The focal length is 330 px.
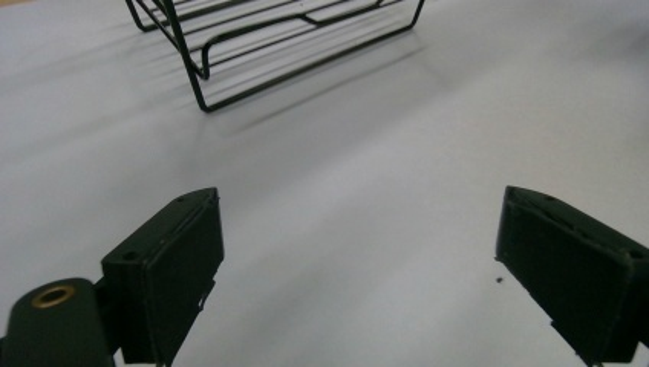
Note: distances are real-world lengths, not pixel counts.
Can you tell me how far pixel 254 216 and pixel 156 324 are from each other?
112 millimetres

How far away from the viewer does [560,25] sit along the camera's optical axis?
0.32m

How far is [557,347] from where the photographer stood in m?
0.15

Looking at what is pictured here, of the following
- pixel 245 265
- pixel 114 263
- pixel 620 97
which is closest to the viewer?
pixel 114 263

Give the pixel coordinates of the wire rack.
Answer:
(253, 46)

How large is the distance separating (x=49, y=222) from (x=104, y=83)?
0.343 ft

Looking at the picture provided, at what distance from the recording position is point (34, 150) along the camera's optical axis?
0.19 m

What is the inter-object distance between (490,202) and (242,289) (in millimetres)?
146

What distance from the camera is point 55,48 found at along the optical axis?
236mm

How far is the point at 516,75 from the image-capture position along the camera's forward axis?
0.27 m

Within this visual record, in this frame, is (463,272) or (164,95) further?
(164,95)

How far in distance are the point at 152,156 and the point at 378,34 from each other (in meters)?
0.20

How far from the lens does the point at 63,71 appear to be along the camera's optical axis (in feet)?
0.74

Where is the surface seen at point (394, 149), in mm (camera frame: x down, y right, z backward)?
(-22, 44, -210)

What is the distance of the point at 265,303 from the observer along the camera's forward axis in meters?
0.15

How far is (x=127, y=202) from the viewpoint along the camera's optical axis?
17.4cm

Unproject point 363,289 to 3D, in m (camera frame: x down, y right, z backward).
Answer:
(0.051, 0.018, -0.159)

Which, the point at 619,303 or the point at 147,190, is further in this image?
the point at 147,190
